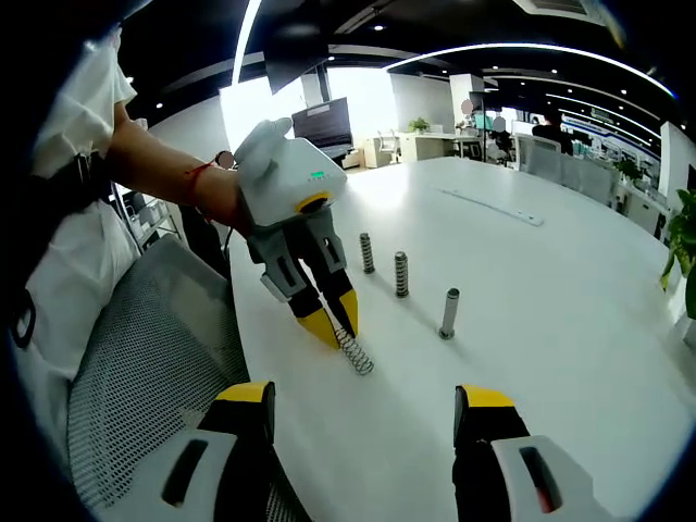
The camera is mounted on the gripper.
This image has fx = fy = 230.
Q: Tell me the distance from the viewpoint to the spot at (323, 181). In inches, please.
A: 5.7in
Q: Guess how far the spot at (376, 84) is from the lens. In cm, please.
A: 361.2cm
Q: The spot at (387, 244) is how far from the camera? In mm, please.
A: 389mm
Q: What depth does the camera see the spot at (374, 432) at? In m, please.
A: 0.157m
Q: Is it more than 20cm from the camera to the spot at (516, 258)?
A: yes
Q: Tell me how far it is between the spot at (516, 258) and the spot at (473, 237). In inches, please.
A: 3.5in
